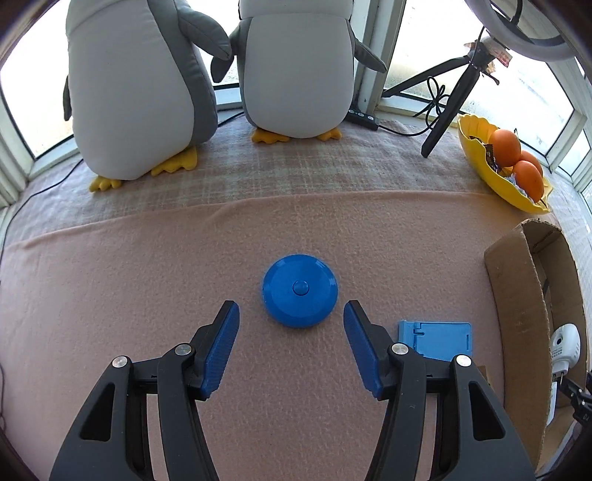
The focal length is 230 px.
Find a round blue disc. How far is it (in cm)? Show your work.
Location: (299, 284)
Edge pixels: (262, 291), (337, 291)
Span in pixels = 337 − 262 = 75 px
Actual span ≈ 4.9 cm
Depth = focal length × actual span / span in pixels = 230 × 4.9 / 75 = 15.0 cm
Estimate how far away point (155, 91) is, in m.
0.141
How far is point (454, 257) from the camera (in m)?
0.175
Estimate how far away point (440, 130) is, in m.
0.220
